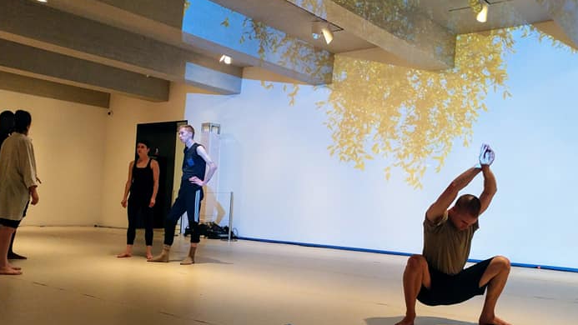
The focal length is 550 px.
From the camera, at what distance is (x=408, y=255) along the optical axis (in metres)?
7.76

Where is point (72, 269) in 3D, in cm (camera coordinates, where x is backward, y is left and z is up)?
(-465, 185, -92)

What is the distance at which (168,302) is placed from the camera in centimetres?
331

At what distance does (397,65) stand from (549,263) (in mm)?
3500

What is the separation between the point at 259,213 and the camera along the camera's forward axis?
31.4 feet

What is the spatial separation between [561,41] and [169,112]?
7.09m

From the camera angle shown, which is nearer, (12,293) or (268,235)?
(12,293)

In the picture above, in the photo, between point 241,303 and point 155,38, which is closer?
point 241,303

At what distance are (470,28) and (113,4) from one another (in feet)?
15.3

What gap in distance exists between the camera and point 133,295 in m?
3.52

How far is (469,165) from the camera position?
7.61 m

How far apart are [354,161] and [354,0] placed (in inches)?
125

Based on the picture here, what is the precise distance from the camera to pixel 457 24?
24.2 ft

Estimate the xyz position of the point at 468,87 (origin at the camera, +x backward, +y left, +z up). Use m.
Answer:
(-7.64, -2.51, 1.04)

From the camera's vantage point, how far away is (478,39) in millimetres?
7616

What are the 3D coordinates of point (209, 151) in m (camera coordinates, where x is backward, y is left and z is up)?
(-9.56, 1.39, 0.20)

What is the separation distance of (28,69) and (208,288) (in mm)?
6350

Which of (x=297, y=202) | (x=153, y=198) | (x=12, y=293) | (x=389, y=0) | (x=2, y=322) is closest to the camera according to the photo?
(x=2, y=322)

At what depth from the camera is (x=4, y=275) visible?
4.07 metres

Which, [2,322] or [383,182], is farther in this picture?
[383,182]

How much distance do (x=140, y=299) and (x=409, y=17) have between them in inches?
200

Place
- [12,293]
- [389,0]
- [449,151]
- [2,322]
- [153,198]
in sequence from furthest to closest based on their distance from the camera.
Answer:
1. [449,151]
2. [389,0]
3. [153,198]
4. [12,293]
5. [2,322]

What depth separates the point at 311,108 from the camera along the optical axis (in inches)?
360
